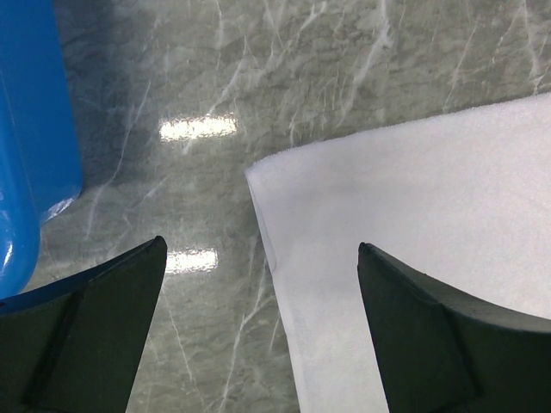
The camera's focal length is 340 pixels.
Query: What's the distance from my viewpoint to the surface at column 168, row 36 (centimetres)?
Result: approximately 24.2cm
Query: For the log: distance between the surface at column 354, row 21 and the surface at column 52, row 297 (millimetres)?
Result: approximately 259mm
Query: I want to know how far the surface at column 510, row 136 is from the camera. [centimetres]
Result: approximately 27.2cm
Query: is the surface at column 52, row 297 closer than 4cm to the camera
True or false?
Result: false
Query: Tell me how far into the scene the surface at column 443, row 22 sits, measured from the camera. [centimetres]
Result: approximately 25.5cm
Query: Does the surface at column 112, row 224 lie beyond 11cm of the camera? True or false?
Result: true
